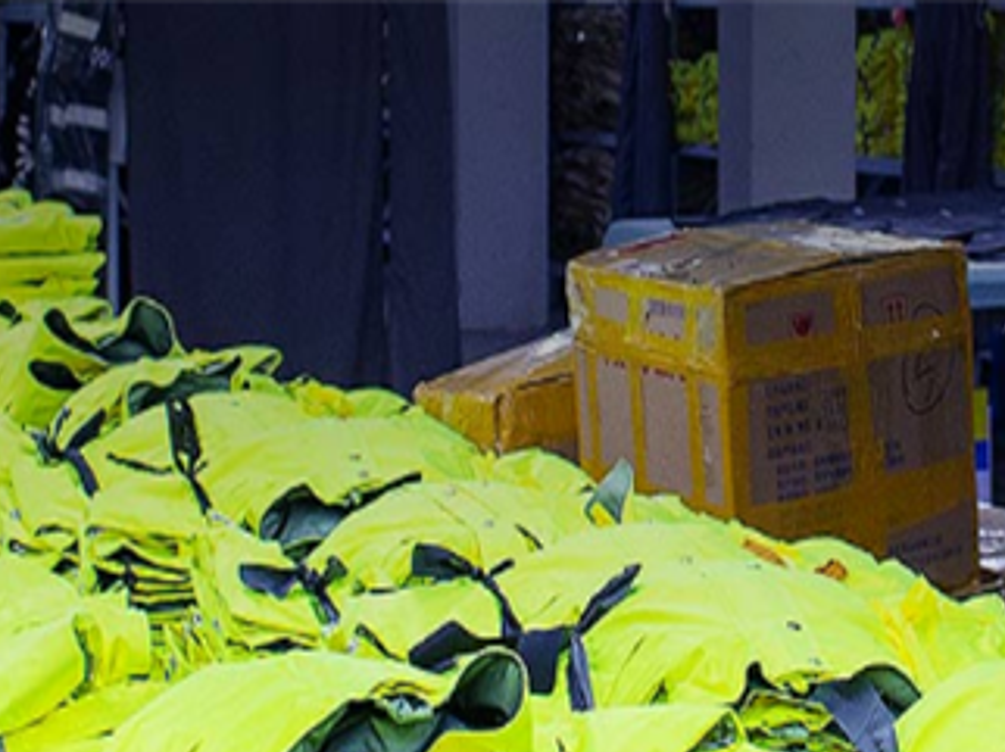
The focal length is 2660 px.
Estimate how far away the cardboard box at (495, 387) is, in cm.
550.0
